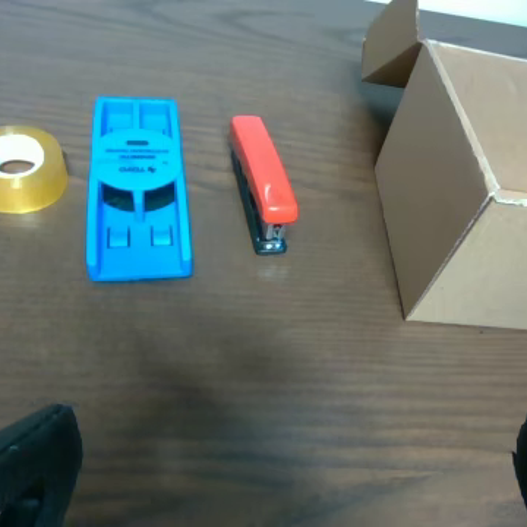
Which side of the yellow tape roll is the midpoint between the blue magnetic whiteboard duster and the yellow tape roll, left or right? right
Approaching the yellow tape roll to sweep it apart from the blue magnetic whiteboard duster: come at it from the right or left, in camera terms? right
